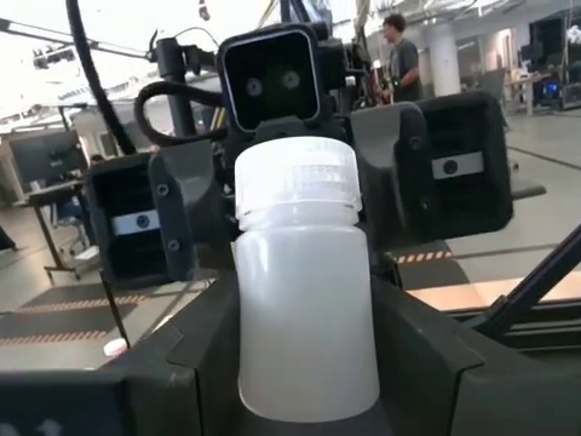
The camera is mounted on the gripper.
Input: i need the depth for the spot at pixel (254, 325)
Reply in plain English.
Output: The distance between the lens and the spot at pixel (254, 325) is 3.5 in.
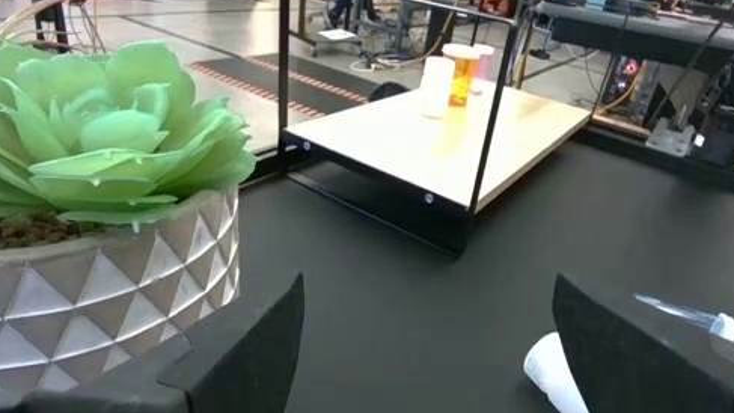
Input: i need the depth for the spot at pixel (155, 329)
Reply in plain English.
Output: The distance between the lens and the spot at pixel (155, 329) is 6.0 in.
